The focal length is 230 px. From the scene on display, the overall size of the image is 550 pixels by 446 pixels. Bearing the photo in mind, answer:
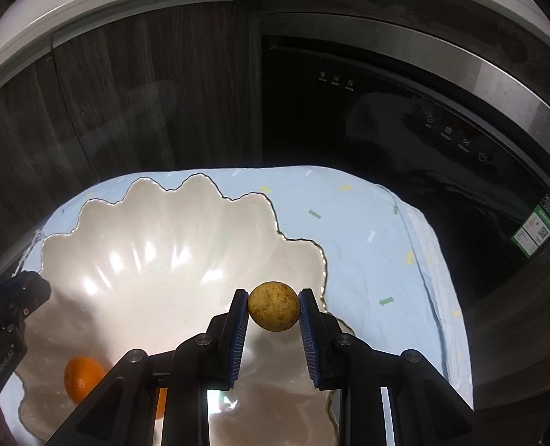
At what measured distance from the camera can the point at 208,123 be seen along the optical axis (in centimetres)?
48.9

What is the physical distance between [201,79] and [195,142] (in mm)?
152

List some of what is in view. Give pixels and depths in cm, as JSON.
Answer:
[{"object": "speckled yellow-brown round fruit", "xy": [273, 307], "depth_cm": 10.4}, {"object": "white scalloped bowl", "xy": [179, 215], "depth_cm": 19.9}, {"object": "light blue cloth", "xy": [364, 237], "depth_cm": 23.2}, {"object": "black built-in appliance", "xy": [401, 106], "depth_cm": 25.2}]

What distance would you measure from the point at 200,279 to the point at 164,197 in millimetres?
83

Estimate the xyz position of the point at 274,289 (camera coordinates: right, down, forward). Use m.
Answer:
(0.000, 0.032, 0.110)

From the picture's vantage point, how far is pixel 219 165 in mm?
589

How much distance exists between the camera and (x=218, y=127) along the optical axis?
1.682ft

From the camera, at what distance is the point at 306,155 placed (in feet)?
1.566

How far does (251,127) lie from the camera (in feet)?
1.874

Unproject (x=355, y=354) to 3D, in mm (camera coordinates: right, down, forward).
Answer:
(27, 44, 66)

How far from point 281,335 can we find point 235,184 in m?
0.196

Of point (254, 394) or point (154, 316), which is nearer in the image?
point (254, 394)

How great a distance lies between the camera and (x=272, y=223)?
0.561 ft

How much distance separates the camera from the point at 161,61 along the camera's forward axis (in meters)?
0.321

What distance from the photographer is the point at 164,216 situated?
0.655 ft

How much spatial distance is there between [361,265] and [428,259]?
0.080 metres

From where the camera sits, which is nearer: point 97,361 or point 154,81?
point 97,361

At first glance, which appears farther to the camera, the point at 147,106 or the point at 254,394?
the point at 147,106
